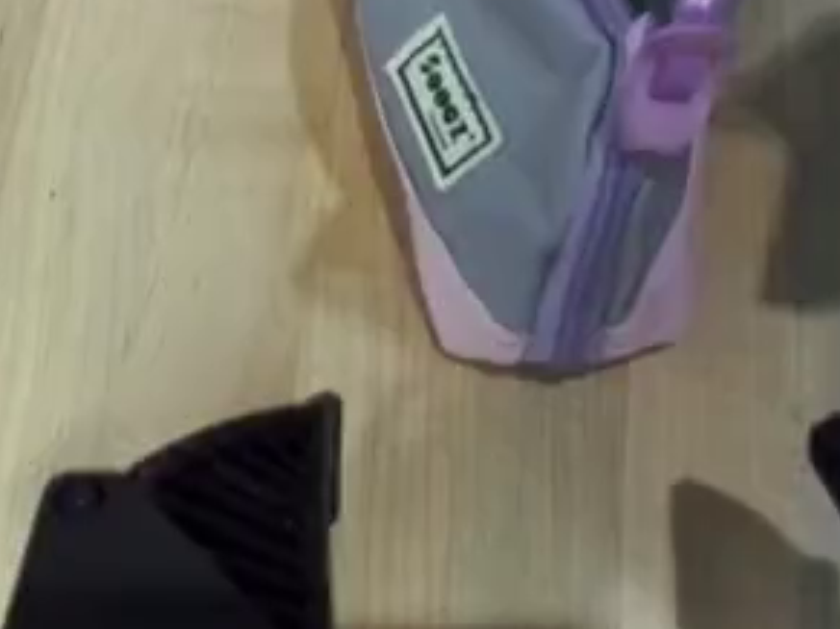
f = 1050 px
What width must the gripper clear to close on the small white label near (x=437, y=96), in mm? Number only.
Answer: 19
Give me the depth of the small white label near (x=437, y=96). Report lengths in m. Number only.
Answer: 0.259
